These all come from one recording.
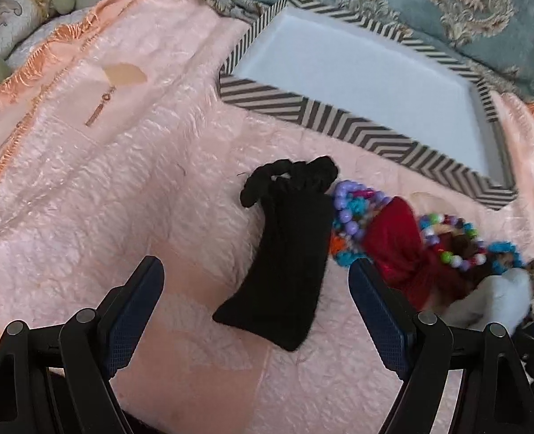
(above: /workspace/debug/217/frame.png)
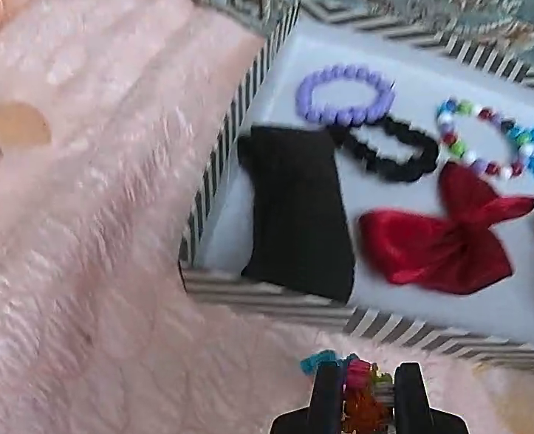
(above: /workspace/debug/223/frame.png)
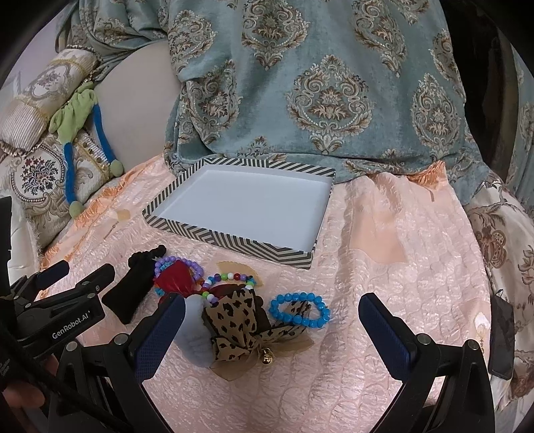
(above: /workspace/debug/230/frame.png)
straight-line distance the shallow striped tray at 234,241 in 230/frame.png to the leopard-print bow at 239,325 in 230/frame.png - 143 millimeters
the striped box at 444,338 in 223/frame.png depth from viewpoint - 185 millimeters
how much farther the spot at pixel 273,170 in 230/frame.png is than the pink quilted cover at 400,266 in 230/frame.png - 186 millimeters
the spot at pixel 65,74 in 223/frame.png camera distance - 310 millimeters
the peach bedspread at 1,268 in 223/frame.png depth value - 192 millimeters
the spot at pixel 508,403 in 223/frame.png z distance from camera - 193 millimeters
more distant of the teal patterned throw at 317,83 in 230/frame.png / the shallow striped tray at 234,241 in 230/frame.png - The teal patterned throw
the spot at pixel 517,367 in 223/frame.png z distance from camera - 199 millimeters
